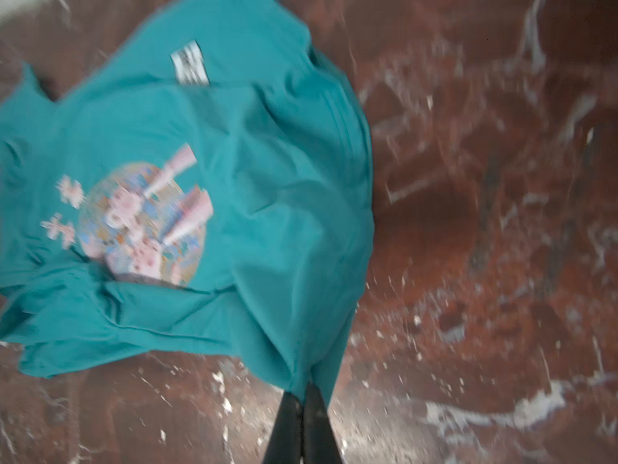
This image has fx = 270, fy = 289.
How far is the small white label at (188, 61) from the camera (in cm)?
29.8
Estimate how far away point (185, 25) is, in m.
0.28
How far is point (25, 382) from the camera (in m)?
0.35
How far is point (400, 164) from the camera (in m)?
0.22
